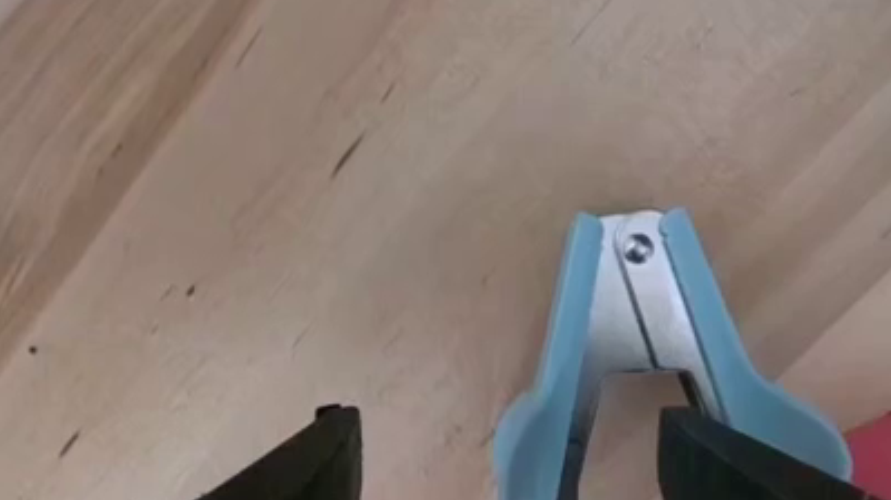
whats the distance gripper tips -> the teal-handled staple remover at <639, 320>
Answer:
Estimated at 0.027 meters.
